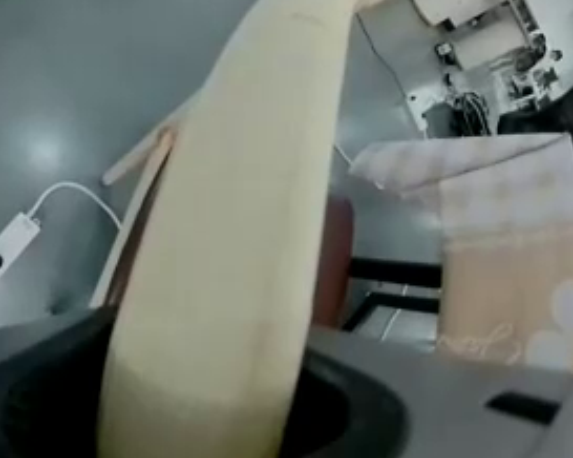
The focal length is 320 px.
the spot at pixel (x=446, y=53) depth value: 248.0 centimetres
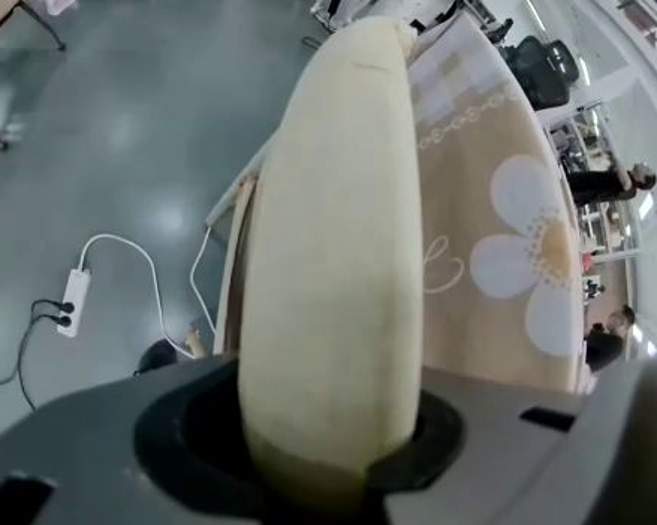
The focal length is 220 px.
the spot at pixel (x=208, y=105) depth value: 65.8 centimetres
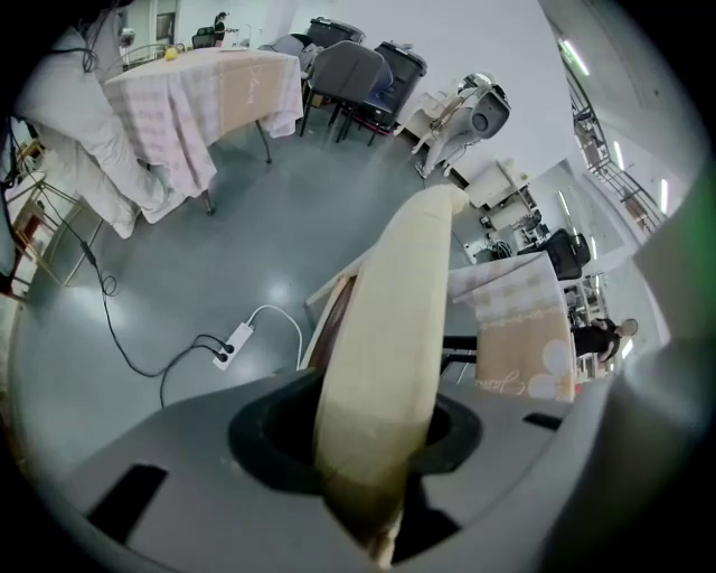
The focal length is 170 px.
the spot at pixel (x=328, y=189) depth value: 99.7 centimetres
